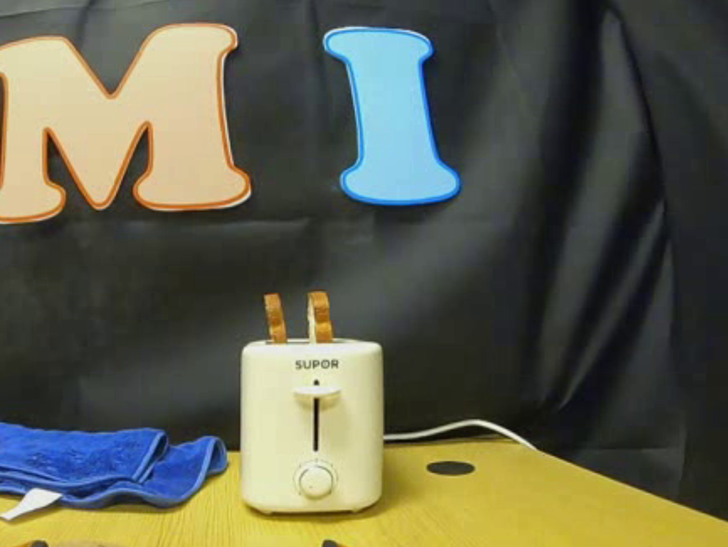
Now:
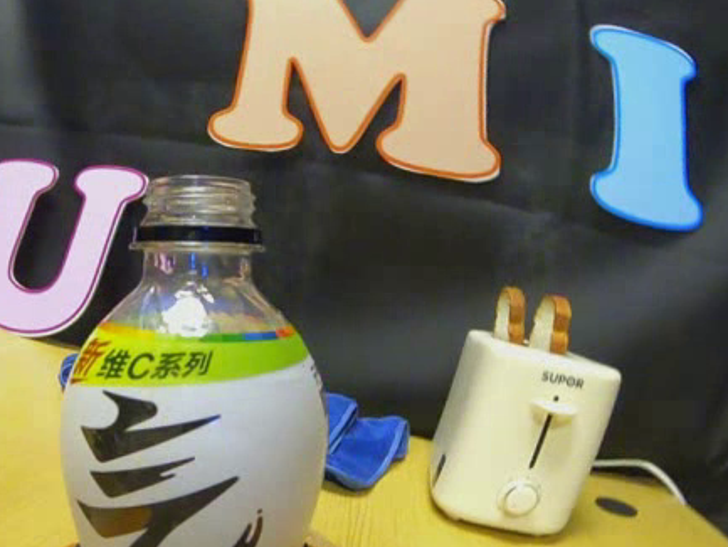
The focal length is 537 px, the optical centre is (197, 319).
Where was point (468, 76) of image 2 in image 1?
[208, 109]
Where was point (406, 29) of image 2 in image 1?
[146, 78]
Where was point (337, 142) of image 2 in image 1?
[97, 199]
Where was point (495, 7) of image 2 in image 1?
[228, 37]
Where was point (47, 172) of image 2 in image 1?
out of view
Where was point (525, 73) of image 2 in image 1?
[263, 93]
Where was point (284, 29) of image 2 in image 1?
[37, 101]
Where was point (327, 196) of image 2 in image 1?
[99, 251]
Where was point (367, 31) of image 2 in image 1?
[110, 87]
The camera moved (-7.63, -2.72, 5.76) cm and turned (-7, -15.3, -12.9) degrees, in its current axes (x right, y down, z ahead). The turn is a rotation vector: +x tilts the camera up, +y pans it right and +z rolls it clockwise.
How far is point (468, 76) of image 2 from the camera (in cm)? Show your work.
In image 1: (208, 109)
Lens distortion: too large to triangulate
Depth by eye ≈ 58.0 cm
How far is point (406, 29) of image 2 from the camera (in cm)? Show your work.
In image 1: (146, 78)
Lens distortion: too large to triangulate
Depth by eye ≈ 58.7 cm
